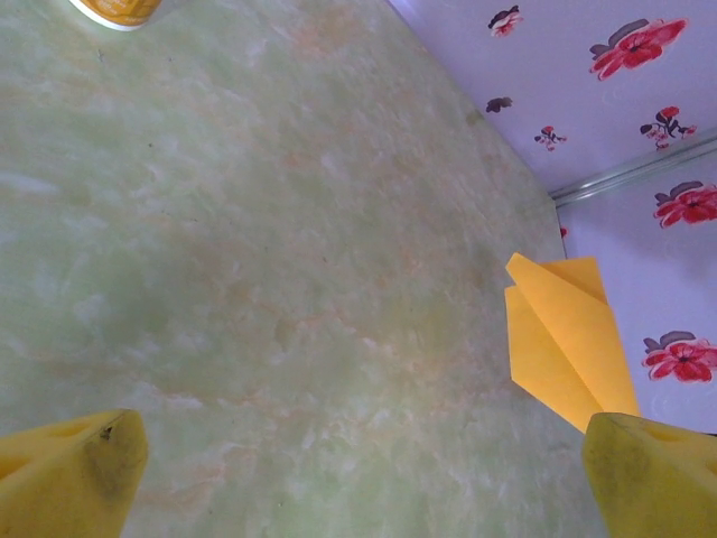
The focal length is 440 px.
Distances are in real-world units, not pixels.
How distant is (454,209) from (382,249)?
17.7 cm

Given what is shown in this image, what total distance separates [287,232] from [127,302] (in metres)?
0.121

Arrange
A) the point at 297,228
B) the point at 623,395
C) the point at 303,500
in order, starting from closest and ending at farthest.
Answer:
the point at 303,500
the point at 297,228
the point at 623,395

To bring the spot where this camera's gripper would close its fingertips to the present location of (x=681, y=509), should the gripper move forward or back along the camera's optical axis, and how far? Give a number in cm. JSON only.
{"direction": "back", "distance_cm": 2.8}

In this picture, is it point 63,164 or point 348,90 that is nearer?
point 63,164

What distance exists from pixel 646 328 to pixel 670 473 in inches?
32.79

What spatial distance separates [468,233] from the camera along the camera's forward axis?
1.763 feet

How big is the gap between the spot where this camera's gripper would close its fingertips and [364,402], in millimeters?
229

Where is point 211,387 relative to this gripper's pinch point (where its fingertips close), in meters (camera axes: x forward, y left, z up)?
(0.135, 0.078, -0.032)

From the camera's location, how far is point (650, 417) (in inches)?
28.35

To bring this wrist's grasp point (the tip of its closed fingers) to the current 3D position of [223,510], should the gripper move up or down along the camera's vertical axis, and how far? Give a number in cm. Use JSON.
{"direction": "down", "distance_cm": 9.0}

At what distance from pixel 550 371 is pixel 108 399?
0.340 meters

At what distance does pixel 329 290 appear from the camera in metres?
0.320

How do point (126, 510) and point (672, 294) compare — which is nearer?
point (126, 510)

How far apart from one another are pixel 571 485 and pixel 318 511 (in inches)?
17.34

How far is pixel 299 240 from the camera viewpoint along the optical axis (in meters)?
0.312

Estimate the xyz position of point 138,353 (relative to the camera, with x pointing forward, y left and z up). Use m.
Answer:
(0.208, 0.105, -0.040)

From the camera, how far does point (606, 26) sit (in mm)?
590

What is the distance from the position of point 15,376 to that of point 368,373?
0.699ft

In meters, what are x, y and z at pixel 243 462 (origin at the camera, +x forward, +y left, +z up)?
(0.232, 0.061, -0.103)

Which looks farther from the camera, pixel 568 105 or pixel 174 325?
pixel 568 105

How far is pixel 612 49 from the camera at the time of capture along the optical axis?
622mm

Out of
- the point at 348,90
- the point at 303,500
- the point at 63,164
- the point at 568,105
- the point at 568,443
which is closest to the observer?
the point at 63,164

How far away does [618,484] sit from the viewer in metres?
0.083

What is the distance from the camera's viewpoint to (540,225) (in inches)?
30.92

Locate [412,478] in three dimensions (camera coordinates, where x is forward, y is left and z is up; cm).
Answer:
(33.0, -4.1, -15.8)

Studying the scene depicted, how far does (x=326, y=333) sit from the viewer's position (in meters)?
0.306
